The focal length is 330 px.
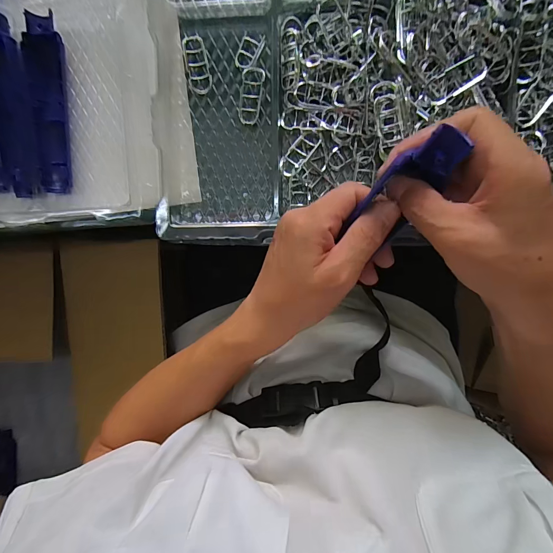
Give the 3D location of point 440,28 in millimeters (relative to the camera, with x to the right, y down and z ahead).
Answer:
(138, -208, 274)

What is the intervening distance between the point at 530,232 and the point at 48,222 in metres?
0.408

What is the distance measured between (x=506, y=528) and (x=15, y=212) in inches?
20.04

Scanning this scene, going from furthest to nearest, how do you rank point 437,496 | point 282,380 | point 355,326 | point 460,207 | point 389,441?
point 355,326 > point 282,380 > point 389,441 > point 437,496 > point 460,207

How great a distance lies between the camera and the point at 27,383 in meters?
0.631

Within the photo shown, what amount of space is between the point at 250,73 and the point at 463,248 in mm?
264

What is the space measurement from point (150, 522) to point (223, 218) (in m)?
0.253

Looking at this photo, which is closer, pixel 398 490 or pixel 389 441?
pixel 398 490

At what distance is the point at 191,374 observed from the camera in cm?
29.2

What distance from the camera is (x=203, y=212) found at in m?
0.341

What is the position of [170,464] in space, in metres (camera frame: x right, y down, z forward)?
(-0.087, 0.154, 0.268)

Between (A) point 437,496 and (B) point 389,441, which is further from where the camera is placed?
(B) point 389,441

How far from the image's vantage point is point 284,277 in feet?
0.775

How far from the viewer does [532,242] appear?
178mm

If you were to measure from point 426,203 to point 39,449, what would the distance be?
81.7cm

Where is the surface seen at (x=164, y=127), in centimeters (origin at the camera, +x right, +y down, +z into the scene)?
(-11.1, -14.7, 32.4)

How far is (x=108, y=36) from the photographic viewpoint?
1.081 ft

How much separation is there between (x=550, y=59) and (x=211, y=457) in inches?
17.46

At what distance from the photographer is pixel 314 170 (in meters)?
0.321

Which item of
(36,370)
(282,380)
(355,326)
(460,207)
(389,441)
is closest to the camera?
(460,207)

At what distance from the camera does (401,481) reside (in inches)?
9.22

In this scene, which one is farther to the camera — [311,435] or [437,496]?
[311,435]

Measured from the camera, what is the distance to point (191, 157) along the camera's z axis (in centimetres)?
33.6
